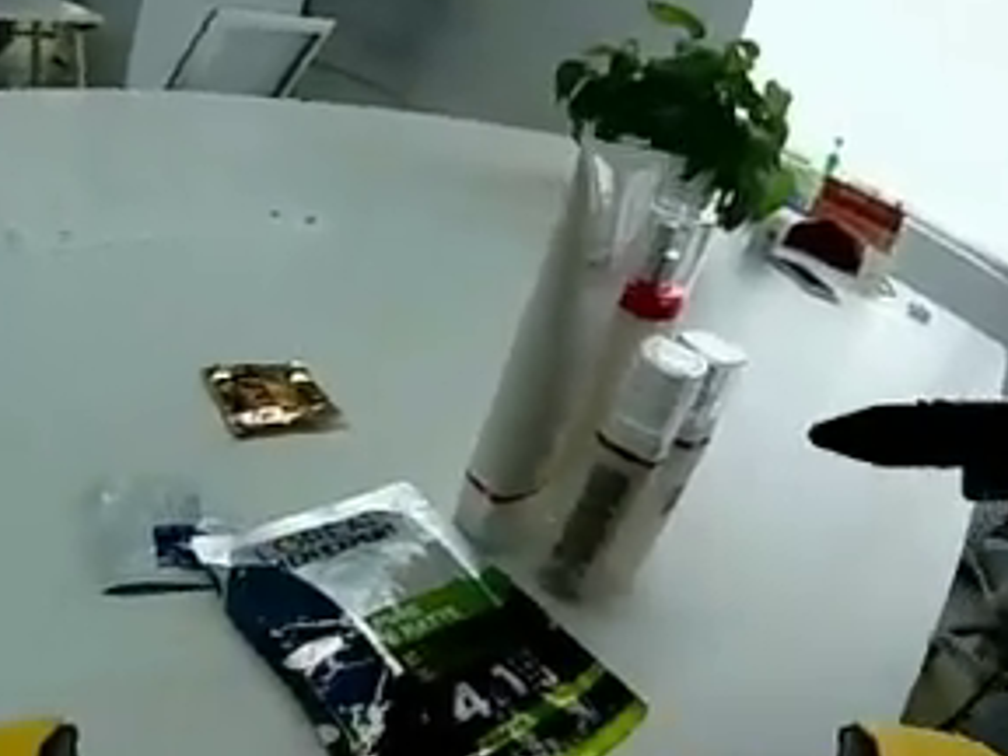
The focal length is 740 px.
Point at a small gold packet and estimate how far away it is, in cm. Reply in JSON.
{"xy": [264, 397], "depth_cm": 39.7}
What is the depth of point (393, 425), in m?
0.412
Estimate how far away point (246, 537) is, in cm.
30.4
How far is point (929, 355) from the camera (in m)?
1.027
